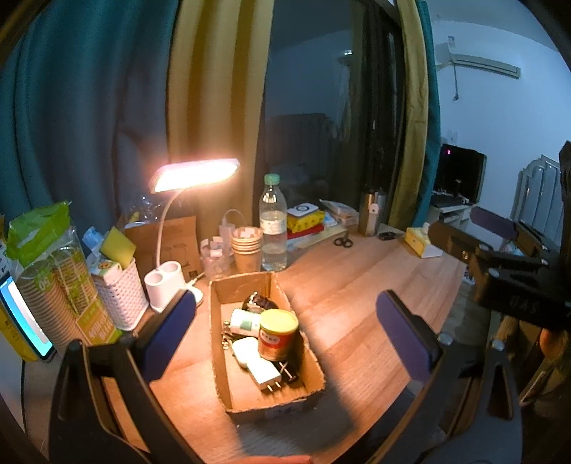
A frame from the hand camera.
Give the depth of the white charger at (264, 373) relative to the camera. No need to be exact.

About 26 cm from the camera.

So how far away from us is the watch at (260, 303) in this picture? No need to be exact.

The camera is 35 cm from the watch at (260, 303).

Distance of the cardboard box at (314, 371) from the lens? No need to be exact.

Looks like 24 cm.

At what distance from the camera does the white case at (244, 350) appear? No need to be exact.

Somewhere near 30 cm.

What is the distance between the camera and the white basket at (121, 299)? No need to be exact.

Maybe 30 cm.

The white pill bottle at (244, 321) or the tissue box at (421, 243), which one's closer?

That's the white pill bottle.

